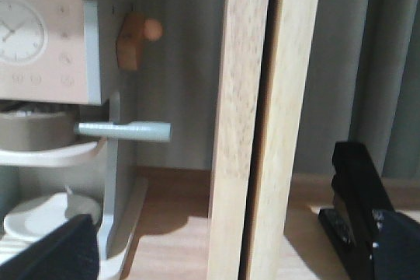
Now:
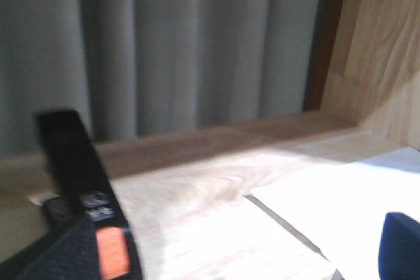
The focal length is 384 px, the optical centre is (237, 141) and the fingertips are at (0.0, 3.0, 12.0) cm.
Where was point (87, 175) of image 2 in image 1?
[374, 195]
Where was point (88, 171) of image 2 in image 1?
[375, 193]
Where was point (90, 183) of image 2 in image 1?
[376, 202]
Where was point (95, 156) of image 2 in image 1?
[380, 183]
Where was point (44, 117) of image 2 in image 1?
[340, 145]
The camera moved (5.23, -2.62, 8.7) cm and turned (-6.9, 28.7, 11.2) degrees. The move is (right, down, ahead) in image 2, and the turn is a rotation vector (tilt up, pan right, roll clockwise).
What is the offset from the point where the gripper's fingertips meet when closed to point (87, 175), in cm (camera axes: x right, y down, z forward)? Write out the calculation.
In image 1: (374, 195)
Lens distortion: small
Corrected for the turn = (374, 195) rotated by (6.9, -28.7, -11.2) degrees = (179, 139)
Disparity in x = 179 - 87 = 92 px
Pixels from centre = 179 - 237 = -58 px
Depth = (focal length * move right - pixels from centre * move ahead) / disparity = (384 * 5.23 - (-58) * 8.7) / 92 = (2008.32 - (-504.6)) / 92 = 2512.92 / 92 = 27.3 cm
Right of the camera = (x - centre x) * depth / focal length = (87 - 237) * 27.3 / 384 = -10.7 cm
Down from the camera = (y - centre y) * depth / focal length = (175 - 141) * 27.3 / 384 = 2.4 cm
Offset = (right, down, depth) - fingertips = (-10.7, 2.4, 27.3) - (0.0, 3.0, 12.0) = (-10.7, -0.6, 15.3) cm
Between the fingers? no
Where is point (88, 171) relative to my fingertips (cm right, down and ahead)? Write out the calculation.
In image 1: (375, 193)
Lens distortion: small
Corrected for the turn = (375, 193) rotated by (6.9, -28.7, -11.2) degrees = (180, 137)
Disparity in x = 180 - 88 = 92 px
Pixels from centre = 180 - 237 = -57 px
Depth = (focal length * move right - pixels from centre * move ahead) / disparity = (384 * 5.23 - (-57) * 8.7) / 92 = (2008.32 - (-495.9)) / 92 = 2504.22 / 92 = 27.2 cm
Right of the camera = (x - centre x) * depth / focal length = (88 - 237) * 27.2 / 384 = -10.6 cm
Down from the camera = (y - centre y) * depth / focal length = (171 - 141) * 27.2 / 384 = 2.1 cm
Offset = (right, down, depth) - fingertips = (-10.6, 2.1, 27.2) - (0.0, 3.0, 12.0) = (-10.6, -0.9, 15.2) cm
Between the fingers? no
